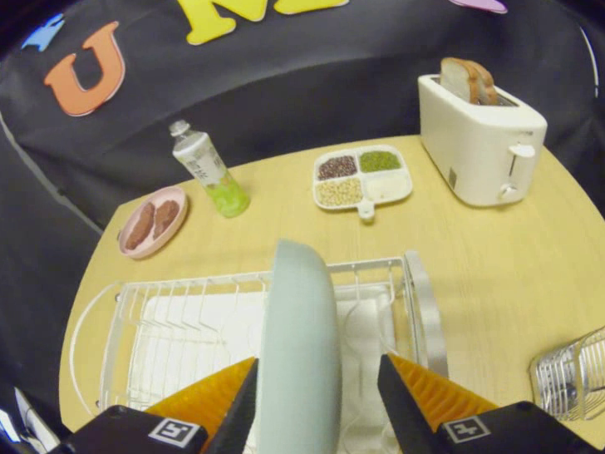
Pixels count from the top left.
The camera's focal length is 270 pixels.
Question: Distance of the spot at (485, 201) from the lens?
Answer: 322 millimeters

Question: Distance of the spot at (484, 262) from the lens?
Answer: 293 millimeters

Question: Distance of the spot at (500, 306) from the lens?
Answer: 244 millimeters

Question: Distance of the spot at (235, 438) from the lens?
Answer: 71 millimeters

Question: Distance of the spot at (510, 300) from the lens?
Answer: 243 millimeters

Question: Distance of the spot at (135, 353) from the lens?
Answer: 327 millimeters

